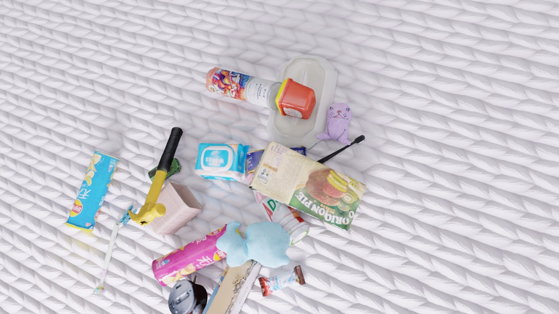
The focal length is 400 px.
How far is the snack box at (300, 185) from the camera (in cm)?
88.9
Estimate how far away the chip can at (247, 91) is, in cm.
103.0
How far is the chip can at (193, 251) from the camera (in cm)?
95.4
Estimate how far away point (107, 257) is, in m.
1.046
